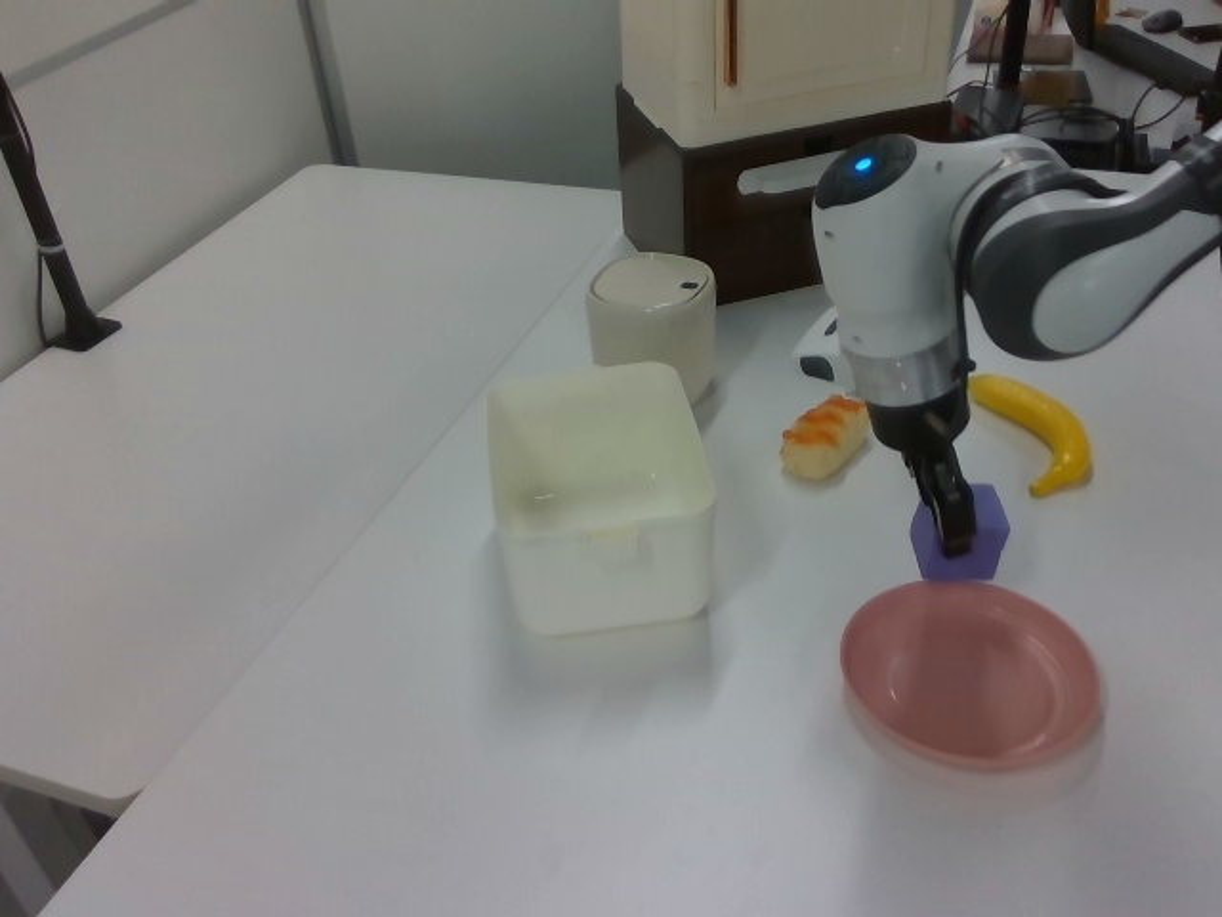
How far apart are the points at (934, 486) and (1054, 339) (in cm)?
21.7
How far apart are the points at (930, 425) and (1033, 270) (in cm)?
18.9
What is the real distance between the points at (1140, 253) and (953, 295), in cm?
14.4
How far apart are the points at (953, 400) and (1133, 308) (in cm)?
17.0
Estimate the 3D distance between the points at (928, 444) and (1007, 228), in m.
0.20
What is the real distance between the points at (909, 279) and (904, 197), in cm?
5.7
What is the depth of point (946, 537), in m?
0.90
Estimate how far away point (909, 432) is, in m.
0.86
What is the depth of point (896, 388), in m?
0.83
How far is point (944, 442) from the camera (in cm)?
86.8
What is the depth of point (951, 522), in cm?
88.3
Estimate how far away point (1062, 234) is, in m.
0.68
